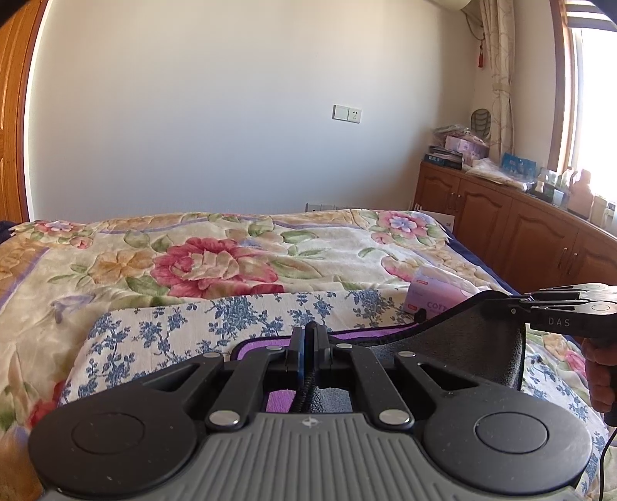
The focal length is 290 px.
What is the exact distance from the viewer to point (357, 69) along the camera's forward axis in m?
1.334

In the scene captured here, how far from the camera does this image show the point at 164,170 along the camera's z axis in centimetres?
129.7

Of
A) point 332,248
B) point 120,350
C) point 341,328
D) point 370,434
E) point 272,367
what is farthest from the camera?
point 332,248

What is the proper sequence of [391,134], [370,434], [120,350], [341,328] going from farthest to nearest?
[391,134] → [341,328] → [120,350] → [370,434]

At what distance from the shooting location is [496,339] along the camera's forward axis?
0.199m

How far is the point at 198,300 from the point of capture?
1.421 ft

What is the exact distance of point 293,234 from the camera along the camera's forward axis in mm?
755

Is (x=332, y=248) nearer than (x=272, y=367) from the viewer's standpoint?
No

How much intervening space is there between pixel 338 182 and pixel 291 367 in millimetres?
1633

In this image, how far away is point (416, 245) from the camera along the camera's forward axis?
2.689ft

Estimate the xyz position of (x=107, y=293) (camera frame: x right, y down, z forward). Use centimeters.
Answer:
(-36.1, 4.6, 41.5)

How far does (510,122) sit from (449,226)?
81.0 cm

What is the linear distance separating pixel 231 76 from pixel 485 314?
59.29 inches

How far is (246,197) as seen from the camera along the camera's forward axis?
4.950ft

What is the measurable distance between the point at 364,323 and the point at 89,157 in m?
1.588

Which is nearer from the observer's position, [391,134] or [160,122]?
[160,122]

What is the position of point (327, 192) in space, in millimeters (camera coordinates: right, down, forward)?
(96, -434, 1637)

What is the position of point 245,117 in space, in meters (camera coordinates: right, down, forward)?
(-0.339, -0.774, 1.311)

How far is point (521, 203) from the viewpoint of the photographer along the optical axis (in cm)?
103.8

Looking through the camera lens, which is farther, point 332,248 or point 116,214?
point 116,214

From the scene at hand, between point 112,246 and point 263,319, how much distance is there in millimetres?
456

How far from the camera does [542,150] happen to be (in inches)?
44.77

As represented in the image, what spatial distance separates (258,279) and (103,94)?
1.404m
